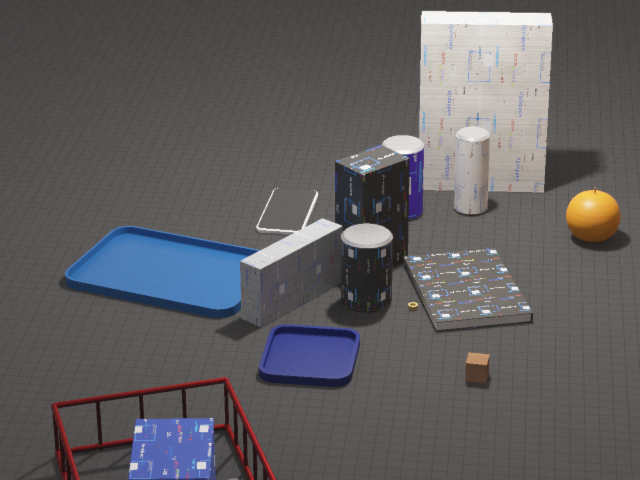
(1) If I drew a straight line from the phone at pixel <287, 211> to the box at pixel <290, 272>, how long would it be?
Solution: Roughly 0.32 m
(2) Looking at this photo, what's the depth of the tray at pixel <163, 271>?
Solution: Roughly 2.88 m
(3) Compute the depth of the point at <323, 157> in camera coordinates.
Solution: Roughly 3.25 m
